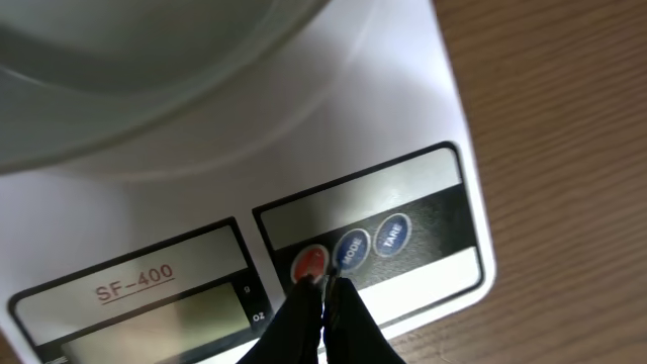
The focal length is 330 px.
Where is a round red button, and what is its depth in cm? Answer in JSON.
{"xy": [307, 264], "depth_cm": 10.6}
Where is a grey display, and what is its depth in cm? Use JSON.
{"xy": [152, 323], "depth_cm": 10.1}
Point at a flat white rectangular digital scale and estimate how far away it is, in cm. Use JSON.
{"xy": [133, 211], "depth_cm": 9.4}
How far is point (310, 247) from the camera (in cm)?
10.5
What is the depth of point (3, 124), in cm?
8.6
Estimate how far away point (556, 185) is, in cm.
13.6
